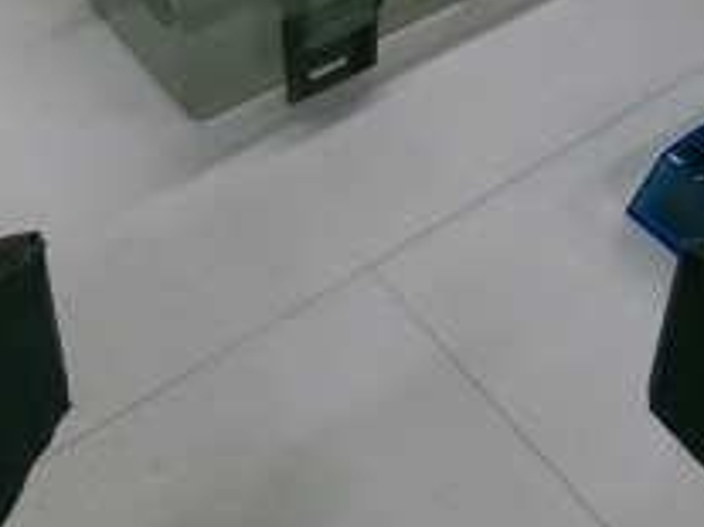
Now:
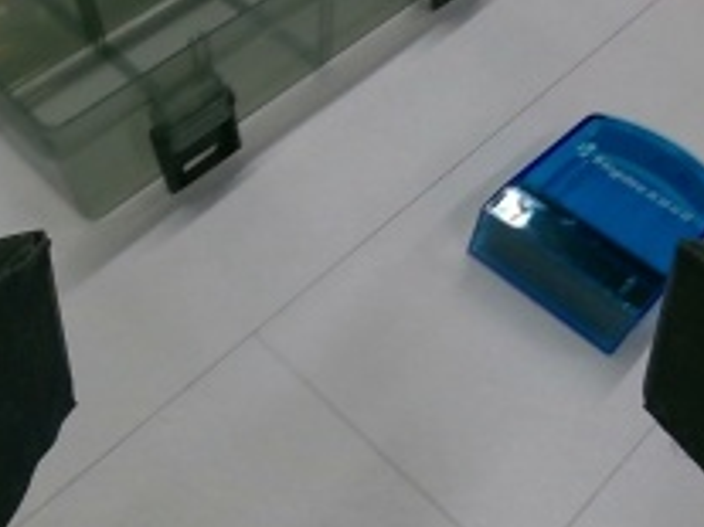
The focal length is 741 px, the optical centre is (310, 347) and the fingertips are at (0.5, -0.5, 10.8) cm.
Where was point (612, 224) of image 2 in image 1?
out of view
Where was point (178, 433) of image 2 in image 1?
[271, 366]
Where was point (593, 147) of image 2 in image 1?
out of view
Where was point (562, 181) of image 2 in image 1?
out of view
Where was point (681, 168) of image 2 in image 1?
out of view
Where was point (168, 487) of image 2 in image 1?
[253, 425]
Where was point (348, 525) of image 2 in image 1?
[464, 498]
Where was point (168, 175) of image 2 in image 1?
[289, 83]
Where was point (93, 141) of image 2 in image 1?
[220, 18]
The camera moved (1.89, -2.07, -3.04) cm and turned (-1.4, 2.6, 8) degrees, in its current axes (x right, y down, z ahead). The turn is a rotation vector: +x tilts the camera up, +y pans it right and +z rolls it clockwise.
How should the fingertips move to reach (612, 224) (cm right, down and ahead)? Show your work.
In image 1: out of view, so can't triangulate
Depth by eye ≈ 19.7 cm
Right of the camera = (x − centre x) × depth / focal length = (612 − 310) × 19.7 / 741 = 8.0 cm
Down from the camera = (y − centre y) × depth / focal length = (224 − 347) × 19.7 / 741 = -3.3 cm
Offset = (right, down, depth) − fingertips = (8.0, -3.3, 19.7) − (0.5, -0.5, 10.8) = (7.5, -2.8, 8.9) cm
Between the fingers? no
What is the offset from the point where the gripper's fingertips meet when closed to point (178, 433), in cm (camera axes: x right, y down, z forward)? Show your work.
In image 1: (271, 366)
Lens distortion: small
With the camera's turn undone = (271, 366) rotated by (1.4, -2.6, -8) degrees = (239, 356)
Shift in y = 356 − 433 = -77 px
Pixels from centre = 356 − 347 = 9 px
Depth = (focal length × move down − pixels from centre × move ahead) / shift = (741 × (-2.07) − 9 × (-3.04)) / (-77) = (-1533.87 − (-27.36)) / (-77) = -1506.51 / (-77) = 19.6 cm
Right of the camera = (x − centre x) × depth / focal length = (178 − 310) × 19.6 / 741 = -3.5 cm
Down from the camera = (y − centre y) × depth / focal length = (433 − 347) × 19.6 / 741 = 2.3 cm
Offset = (right, down, depth) − fingertips = (-3.5, 2.3, 19.6) − (0.5, -0.5, 10.8) = (-4.0, 2.8, 8.8) cm
Between the fingers? no
